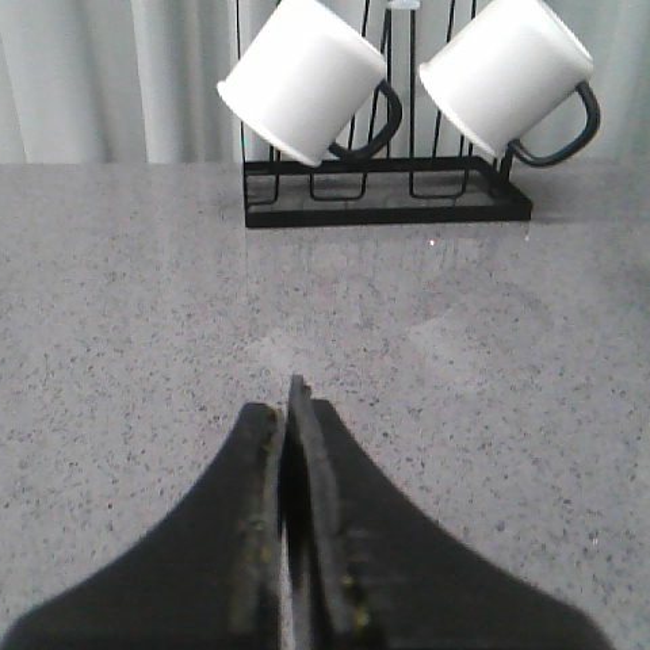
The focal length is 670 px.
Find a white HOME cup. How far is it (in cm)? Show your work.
Position in the image: (515, 61)
Opposite edges: (466, 26), (577, 151)
Apparent size = sqrt((577 - 466)**2 + (151 - 26)**2) = 167 px
Actual size ~ 11.6 cm
Distance = focal length * actual size / apparent size = 670 * 11.6 / 167 = 46.5 cm
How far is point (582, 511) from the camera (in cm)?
26.9
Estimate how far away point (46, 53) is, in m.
0.613
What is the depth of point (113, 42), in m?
0.620
